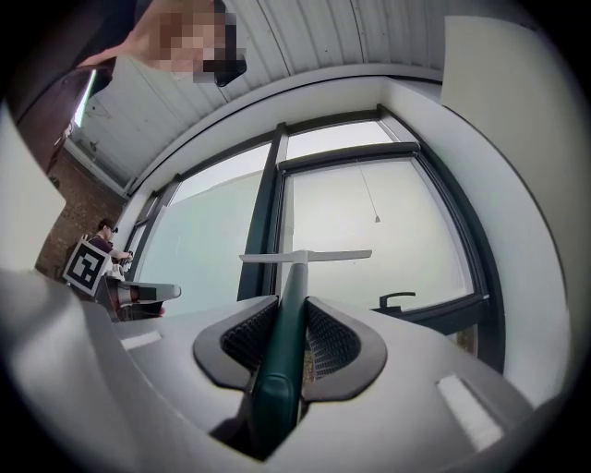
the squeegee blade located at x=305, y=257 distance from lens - 163 mm
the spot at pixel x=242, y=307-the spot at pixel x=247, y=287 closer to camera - The spot at pixel x=242, y=307
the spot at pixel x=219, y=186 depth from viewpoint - 1049 mm
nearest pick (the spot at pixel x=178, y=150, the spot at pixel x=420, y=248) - The spot at pixel x=420, y=248
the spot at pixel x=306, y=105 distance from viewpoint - 972 mm
